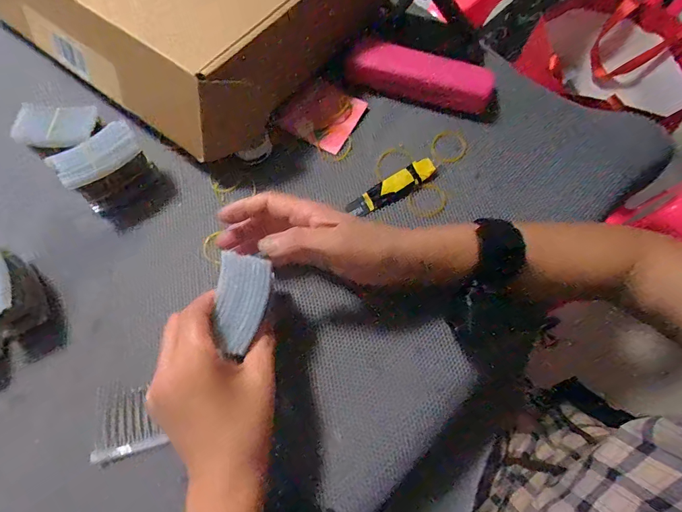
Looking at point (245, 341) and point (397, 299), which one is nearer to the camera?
point (245, 341)

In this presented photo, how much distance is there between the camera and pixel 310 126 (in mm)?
391

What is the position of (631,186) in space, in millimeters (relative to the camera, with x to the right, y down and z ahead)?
(195, -47, 262)

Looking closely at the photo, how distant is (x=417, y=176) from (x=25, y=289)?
358 mm

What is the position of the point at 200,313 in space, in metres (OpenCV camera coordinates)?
(-0.090, 0.037, 0.249)

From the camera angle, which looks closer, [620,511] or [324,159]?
[620,511]

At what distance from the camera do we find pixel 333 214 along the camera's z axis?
280 millimetres

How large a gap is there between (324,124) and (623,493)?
368 millimetres

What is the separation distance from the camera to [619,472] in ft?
0.803

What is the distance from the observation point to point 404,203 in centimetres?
37.0

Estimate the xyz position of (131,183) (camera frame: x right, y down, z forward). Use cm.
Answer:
(-19.7, -6.8, 36.5)

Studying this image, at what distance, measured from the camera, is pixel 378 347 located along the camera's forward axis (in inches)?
13.33

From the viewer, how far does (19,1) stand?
37.2 centimetres

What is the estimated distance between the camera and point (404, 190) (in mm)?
372

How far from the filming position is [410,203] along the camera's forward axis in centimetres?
37.1

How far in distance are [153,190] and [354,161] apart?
7.75 inches

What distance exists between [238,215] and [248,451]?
0.158 metres

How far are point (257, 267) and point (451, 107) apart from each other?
0.264 metres

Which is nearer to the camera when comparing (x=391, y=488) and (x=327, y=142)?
(x=391, y=488)

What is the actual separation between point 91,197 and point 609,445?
45.6cm

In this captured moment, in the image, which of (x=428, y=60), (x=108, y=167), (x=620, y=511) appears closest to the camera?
(x=620, y=511)

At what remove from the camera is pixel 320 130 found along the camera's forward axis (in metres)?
0.394

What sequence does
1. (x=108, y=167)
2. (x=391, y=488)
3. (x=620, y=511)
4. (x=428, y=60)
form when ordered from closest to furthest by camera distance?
(x=620, y=511)
(x=391, y=488)
(x=108, y=167)
(x=428, y=60)
